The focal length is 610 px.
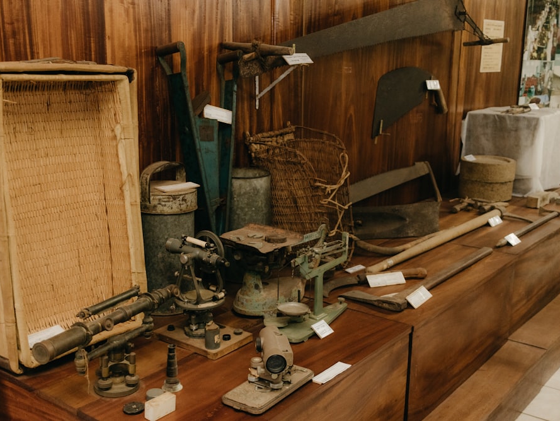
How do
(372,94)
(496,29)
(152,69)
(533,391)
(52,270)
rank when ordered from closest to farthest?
(52,270) < (152,69) < (533,391) < (372,94) < (496,29)

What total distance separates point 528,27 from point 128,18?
4218 millimetres

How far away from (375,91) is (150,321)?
2303 millimetres

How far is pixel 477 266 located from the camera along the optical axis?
2953mm

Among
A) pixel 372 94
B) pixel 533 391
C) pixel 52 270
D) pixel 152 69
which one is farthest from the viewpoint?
pixel 372 94

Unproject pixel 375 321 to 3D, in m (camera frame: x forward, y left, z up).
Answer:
(2.28, -0.36, -0.42)

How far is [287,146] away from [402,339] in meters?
1.15

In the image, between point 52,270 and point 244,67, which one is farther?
point 244,67

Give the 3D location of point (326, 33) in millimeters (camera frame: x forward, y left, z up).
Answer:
(3049, -234, 890)

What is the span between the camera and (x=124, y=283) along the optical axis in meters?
2.07

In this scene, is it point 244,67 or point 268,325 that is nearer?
point 268,325

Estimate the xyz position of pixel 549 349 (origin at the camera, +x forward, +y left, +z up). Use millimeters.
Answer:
(3135, -1393, -716)

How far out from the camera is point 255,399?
1.63 m

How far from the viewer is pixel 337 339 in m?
2.11

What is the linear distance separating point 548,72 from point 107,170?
5.09 meters

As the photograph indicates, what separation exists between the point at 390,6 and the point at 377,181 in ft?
3.42

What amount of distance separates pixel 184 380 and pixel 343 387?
484mm

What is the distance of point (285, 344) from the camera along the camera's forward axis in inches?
67.4

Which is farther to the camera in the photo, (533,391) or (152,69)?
(533,391)

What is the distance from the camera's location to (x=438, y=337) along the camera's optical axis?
2448mm

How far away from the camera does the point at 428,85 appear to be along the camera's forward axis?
13.3ft

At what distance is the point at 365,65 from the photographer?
3581mm

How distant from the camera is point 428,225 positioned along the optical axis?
135 inches
